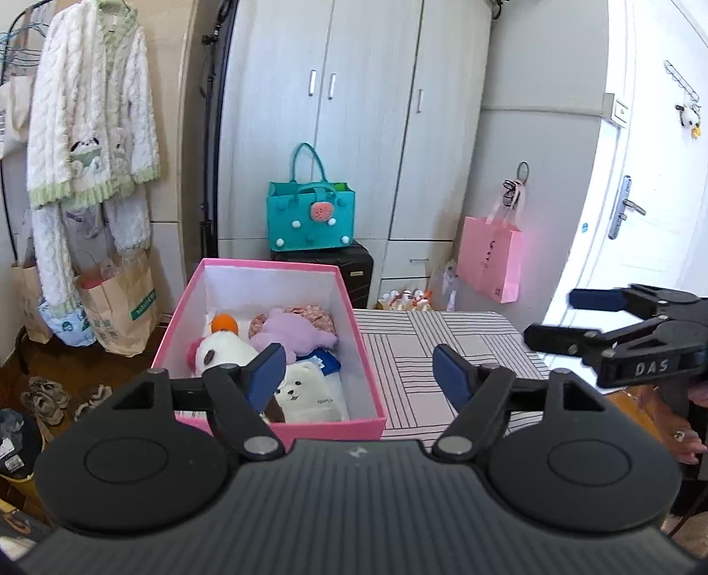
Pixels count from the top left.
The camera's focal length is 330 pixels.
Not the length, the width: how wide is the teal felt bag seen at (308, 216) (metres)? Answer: Around 0.284 m across.
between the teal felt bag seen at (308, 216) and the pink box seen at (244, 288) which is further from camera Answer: Looks like the teal felt bag.
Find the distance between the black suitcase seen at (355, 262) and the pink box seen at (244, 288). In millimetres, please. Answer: That's roughly 686 mm.
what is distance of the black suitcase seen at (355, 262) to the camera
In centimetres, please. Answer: I'd estimate 113.6 cm.
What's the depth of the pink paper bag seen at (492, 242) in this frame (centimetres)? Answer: I'd estimate 113.1 cm.
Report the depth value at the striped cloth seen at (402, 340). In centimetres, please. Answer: The striped cloth seen at (402, 340) sits about 52.7 cm away.
